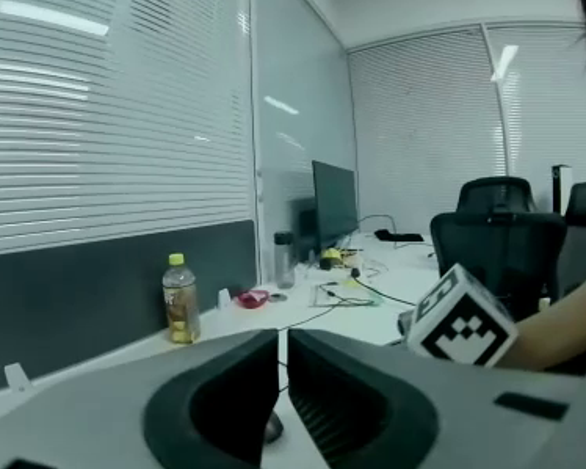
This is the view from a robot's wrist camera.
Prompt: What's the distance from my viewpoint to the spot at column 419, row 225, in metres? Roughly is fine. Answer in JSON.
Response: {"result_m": 1.8}

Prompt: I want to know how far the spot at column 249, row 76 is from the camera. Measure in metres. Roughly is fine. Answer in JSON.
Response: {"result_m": 0.8}

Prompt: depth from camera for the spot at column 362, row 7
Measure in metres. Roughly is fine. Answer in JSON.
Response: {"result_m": 1.5}

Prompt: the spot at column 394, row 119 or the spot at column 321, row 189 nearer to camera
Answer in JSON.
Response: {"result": "spot at column 321, row 189"}

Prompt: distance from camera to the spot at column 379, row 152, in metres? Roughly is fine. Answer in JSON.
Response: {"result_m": 1.8}

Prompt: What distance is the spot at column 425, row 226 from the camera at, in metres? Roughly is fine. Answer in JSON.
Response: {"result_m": 1.8}

